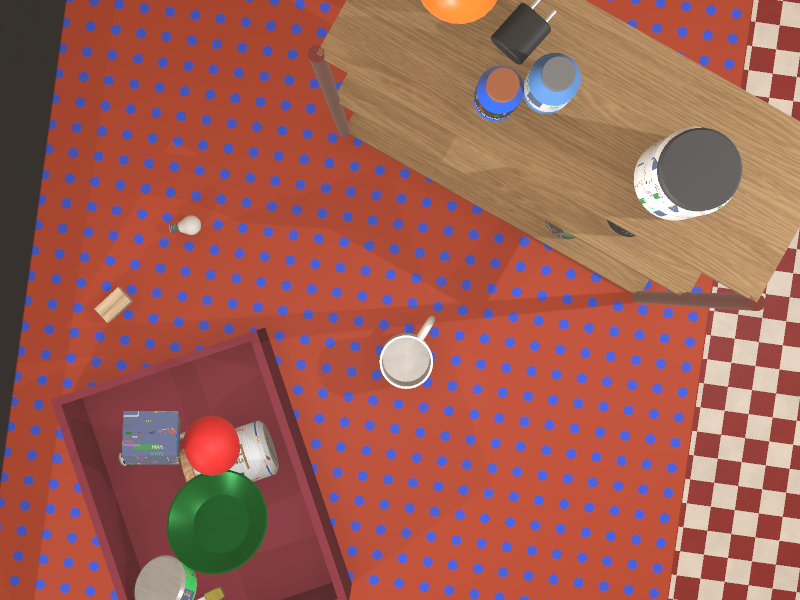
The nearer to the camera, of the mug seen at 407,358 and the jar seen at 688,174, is the jar.
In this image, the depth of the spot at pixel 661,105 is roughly 125 centimeters.
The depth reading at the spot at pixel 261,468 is 181 centimeters.
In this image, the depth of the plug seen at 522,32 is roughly 123 centimeters.
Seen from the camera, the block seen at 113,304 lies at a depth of 187 centimeters.
